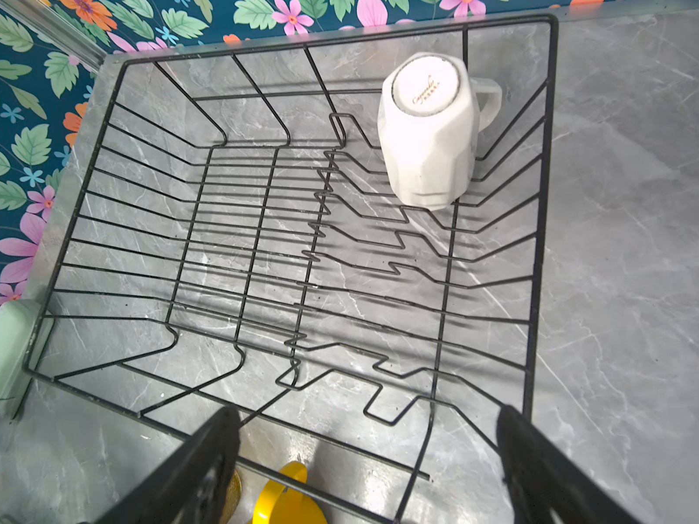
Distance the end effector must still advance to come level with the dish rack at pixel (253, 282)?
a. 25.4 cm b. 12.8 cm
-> a
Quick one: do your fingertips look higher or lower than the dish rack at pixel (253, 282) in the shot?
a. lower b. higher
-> a
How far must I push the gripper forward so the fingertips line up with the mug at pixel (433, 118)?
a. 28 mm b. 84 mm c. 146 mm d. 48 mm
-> c
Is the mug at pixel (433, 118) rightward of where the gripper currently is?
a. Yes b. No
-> a
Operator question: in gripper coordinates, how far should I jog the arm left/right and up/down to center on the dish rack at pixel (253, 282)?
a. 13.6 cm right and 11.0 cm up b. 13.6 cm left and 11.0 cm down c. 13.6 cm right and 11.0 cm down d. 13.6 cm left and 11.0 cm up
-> b
